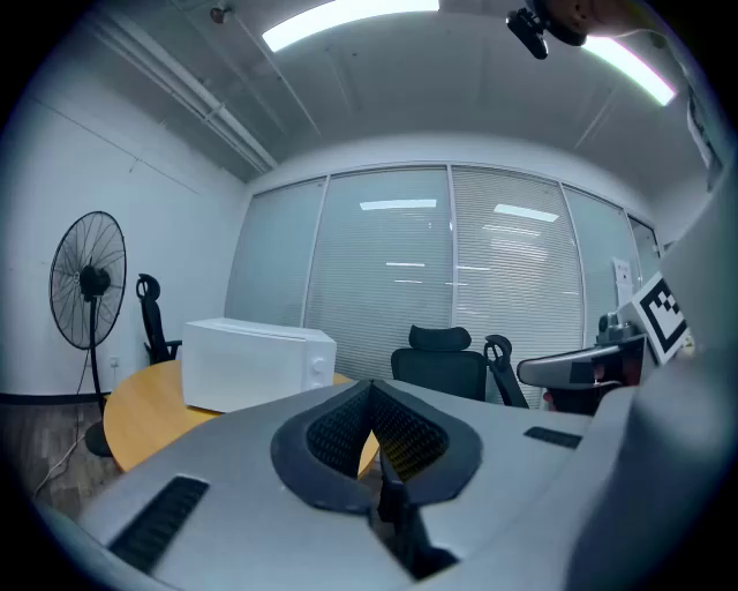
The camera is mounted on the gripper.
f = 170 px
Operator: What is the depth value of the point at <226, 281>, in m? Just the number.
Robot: 1.62
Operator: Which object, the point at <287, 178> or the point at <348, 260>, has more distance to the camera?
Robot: point at <287, 178>
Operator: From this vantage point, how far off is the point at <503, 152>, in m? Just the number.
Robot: 1.11
